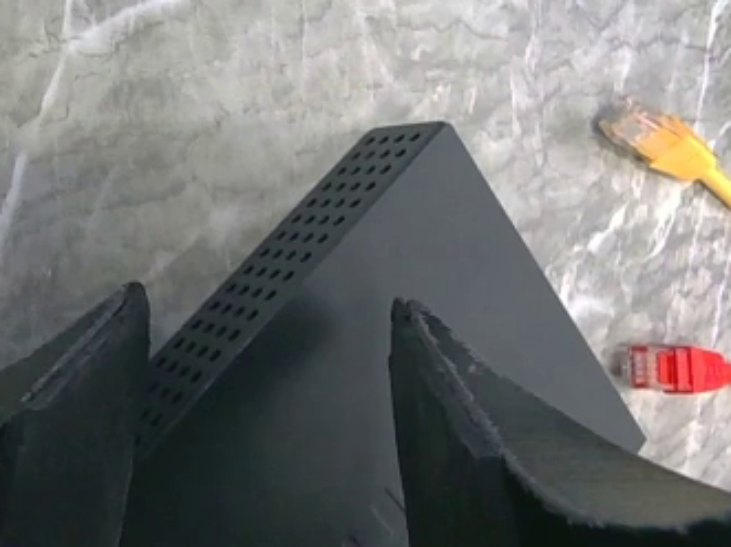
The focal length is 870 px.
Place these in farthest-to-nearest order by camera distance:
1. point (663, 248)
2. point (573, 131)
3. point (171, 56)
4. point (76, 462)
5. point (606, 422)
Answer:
point (663, 248), point (573, 131), point (606, 422), point (171, 56), point (76, 462)

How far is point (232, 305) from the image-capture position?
0.158 m

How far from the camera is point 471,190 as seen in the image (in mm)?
175

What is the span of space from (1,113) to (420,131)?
7.9 centimetres

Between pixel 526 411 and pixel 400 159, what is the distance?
0.080 meters

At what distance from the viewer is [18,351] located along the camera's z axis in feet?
0.489

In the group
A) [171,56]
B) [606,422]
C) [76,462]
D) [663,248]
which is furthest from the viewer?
[663,248]

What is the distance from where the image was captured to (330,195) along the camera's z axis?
17.2cm

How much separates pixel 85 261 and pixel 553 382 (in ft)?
0.337

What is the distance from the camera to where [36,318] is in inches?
5.92

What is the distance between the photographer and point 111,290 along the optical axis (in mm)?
158

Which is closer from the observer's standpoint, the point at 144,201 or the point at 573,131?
the point at 144,201

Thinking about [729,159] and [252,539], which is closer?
[252,539]

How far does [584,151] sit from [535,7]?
41 millimetres

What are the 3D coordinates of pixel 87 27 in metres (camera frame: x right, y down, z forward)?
(-0.051, -0.045, 0.151)

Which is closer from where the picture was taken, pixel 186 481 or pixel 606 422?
pixel 186 481

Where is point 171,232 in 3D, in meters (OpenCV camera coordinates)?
(-0.038, -0.008, 0.165)

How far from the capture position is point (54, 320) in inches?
6.00

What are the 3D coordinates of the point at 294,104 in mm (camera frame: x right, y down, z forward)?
(-15, -36, 179)

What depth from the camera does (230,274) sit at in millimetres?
173

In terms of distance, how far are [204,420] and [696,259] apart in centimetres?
18.1

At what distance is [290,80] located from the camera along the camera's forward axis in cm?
17.8

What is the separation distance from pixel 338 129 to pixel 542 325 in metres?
0.061
